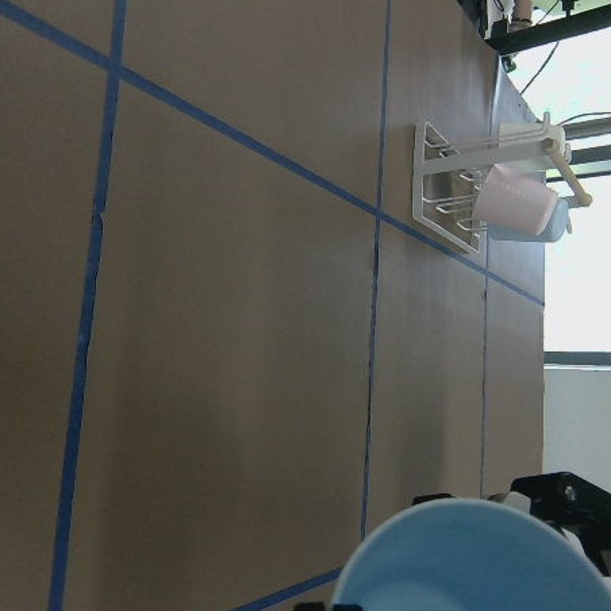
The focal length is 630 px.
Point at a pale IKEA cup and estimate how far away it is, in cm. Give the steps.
Position in the image: (514, 200)
Opposite edges: (481, 186), (547, 219)
Size in the image = sqrt((547 - 481)**2 + (219 - 186)**2) = 74 px
True size ~ 8.9 cm
Depth = focal length * true size / size in the image = 630 * 8.9 / 74 = 75.8 cm
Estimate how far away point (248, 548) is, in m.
0.534
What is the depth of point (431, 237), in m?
0.875
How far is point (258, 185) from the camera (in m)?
0.558
